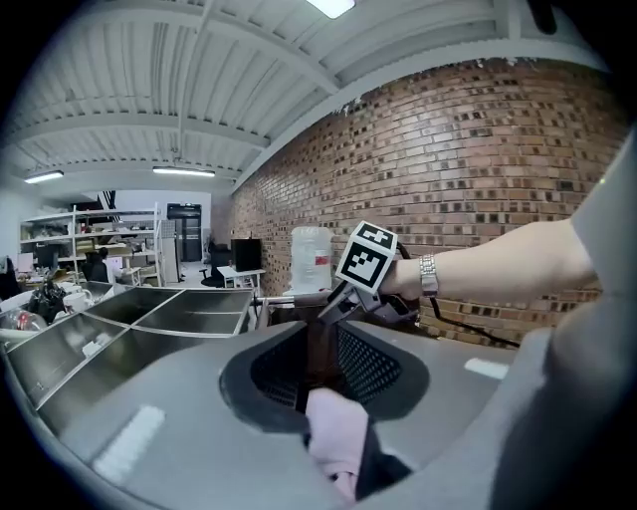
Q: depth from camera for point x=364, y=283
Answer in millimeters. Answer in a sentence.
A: The distance between the lens and point x=364, y=283 is 201 mm.
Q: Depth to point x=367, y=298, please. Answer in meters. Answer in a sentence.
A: Point x=367, y=298 sits 0.220 m from the camera.
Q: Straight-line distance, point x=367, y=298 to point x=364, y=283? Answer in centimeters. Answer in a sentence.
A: A straight line from point x=367, y=298 to point x=364, y=283 would be 3.7 cm long.
